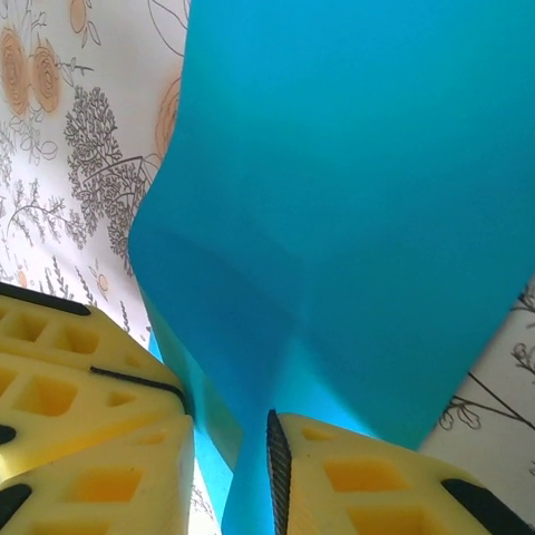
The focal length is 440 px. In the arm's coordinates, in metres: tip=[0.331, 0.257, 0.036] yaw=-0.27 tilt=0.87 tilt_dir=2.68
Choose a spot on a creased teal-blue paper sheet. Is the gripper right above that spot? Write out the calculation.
Creased teal-blue paper sheet: at (367, 183)
Spot straight below the gripper: (302, 392)
Error right in the picture ≈ 0.013 m
Error up in the picture ≈ 0.051 m
Picture right, in the arm's axes = (cos(yaw), sin(yaw)) = (cos(-0.27), sin(-0.27)) = (0.964, -0.267)
Picture up, in the arm's axes = (-sin(yaw), cos(yaw)) = (0.267, 0.964)
Move = error right × picture right + error up × picture up = 0.013 × (0.964, -0.267) + 0.051 × (0.267, 0.964) = (0.026, 0.046) m
New position = tip + move = (0.331, 0.257) + (0.026, 0.046) = (0.357, 0.303) m
Length of the move = √(0.026² + 0.046²) = 0.053 m
Lined up (within 0.02 m)? 0.053 ≥ 0.02, so no
